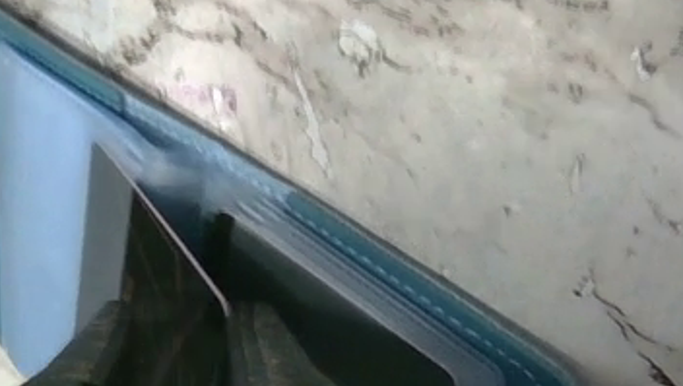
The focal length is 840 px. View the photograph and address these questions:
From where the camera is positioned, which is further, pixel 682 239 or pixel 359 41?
pixel 359 41

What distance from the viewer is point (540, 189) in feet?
0.394

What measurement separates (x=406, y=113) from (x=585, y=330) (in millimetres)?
40

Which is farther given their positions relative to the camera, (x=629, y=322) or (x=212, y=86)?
(x=212, y=86)

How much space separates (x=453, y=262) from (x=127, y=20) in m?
0.081

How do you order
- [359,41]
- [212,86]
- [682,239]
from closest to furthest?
[682,239]
[359,41]
[212,86]

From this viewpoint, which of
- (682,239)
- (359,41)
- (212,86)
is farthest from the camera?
(212,86)

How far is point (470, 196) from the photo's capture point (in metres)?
0.128

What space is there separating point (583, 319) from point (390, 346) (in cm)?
3.0

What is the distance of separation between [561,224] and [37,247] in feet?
0.436

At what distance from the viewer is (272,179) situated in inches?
5.97

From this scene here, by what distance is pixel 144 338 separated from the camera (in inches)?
6.76

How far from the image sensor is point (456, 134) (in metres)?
0.126

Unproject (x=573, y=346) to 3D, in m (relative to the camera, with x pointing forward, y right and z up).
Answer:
(0.124, 0.032, -0.022)

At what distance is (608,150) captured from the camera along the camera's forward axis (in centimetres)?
11.3

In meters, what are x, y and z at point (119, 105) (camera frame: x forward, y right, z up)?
(0.170, -0.046, 0.018)

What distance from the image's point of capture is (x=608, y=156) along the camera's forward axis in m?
0.113

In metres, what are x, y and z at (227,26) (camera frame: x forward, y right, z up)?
(0.148, -0.020, 0.029)

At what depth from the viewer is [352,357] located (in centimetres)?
14.2

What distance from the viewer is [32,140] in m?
0.188

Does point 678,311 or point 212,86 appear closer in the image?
point 678,311

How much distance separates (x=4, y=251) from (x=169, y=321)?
7.3cm

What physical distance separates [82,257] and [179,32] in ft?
0.202
